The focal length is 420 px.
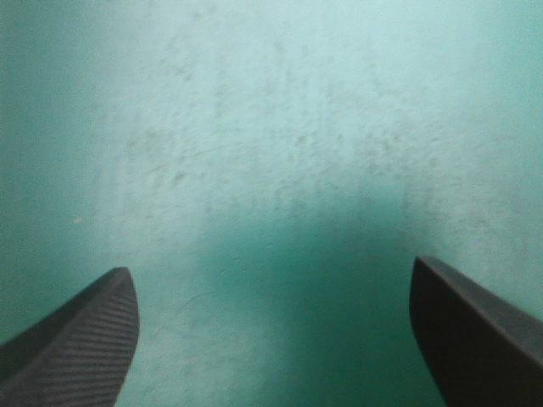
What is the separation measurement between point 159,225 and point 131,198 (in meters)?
0.027

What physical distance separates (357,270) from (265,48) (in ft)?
0.660

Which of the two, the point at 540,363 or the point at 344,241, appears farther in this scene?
the point at 344,241

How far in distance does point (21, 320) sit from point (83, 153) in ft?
0.366

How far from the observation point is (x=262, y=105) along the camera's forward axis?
346mm

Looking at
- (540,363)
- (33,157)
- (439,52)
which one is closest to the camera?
(540,363)

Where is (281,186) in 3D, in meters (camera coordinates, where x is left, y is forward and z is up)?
(-0.011, 0.345, -0.003)

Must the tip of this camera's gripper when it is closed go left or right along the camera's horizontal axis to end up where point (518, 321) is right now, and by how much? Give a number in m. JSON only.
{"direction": "right", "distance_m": 0.047}

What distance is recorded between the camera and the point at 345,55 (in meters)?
0.383

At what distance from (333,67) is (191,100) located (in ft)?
0.446

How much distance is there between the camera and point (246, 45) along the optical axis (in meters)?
0.346

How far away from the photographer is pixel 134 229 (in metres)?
0.296

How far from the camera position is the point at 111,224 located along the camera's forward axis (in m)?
0.290

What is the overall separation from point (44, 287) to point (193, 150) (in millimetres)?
134

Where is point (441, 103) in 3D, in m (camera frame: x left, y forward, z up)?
(-0.163, 0.398, 0.074)

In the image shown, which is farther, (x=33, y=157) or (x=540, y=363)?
(x=33, y=157)

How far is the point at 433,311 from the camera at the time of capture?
0.343ft

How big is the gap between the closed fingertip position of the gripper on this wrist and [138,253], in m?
0.199

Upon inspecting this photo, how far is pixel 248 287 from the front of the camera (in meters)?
0.322

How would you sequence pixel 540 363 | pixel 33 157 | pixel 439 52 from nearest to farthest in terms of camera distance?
1. pixel 540 363
2. pixel 33 157
3. pixel 439 52

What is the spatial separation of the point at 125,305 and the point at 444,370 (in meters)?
0.081

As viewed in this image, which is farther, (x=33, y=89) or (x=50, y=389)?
(x=33, y=89)

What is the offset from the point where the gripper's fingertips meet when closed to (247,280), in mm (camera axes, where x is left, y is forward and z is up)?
(18, 202, -44)

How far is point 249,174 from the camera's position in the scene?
335mm

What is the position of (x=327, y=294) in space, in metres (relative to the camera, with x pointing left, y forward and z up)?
(-0.049, 0.343, -0.092)

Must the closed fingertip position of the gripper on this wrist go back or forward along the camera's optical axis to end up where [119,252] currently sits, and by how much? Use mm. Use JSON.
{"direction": "forward", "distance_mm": 170}

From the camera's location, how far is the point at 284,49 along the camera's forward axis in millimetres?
359
